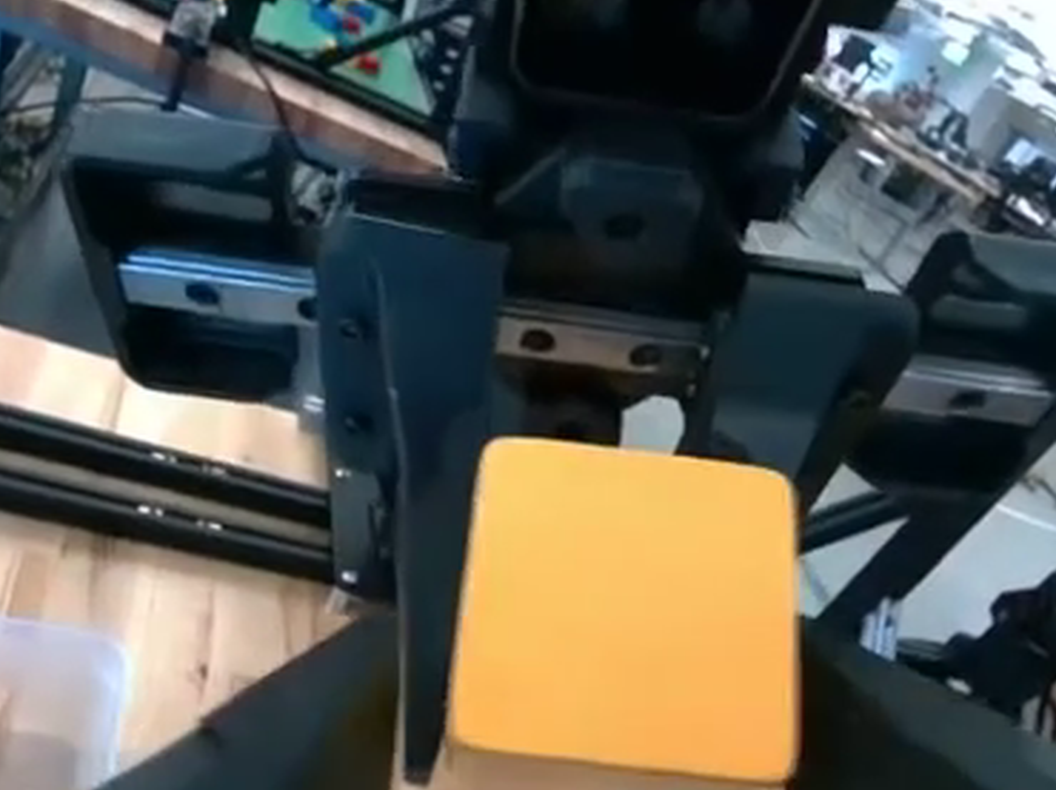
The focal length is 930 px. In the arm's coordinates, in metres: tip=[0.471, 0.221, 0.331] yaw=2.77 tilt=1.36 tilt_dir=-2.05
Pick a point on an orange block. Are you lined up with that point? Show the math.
Orange block: at (626, 651)
Spot straight below the gripper: (600, 660)
Offset right in the image ≈ -0.006 m (measured parallel to the ground, though from here the point appears right of the landing spot)
Offset up in the image ≈ -0.015 m
Image right, in the arm's axes = (cos(yaw), sin(yaw)) = (cos(2.77), sin(2.77)) = (-0.932, 0.363)
Image up, in the arm's axes = (-sin(yaw), cos(yaw)) = (-0.363, -0.932)
Move = offset right * image right + offset up * image up = -0.006 * (-0.932, 0.363) + (-0.015) * (-0.363, -0.932) = (0.011, 0.012) m
New position = tip + move = (0.471, 0.221) + (0.011, 0.012) = (0.482, 0.233) m
Distance to move = sqrt(0.011^2 + 0.012^2) = 0.016 m
Lined up (within 0.02 m)? 0.016 < 0.02, so yes
